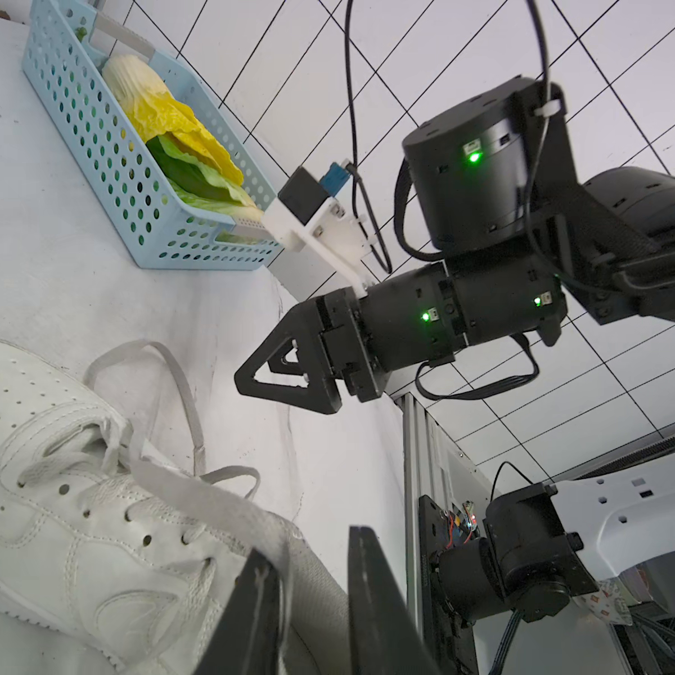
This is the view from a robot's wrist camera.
fingertips to the pale blue perforated plastic basket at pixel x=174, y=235 under 12 cm? Return a boolean.
Answer: false
gripper pushed 3.6 cm where it points... still short of the shoe? Return a boolean.
Answer: true
The shoe - right of the hand or not? Return a boolean.
Answer: false
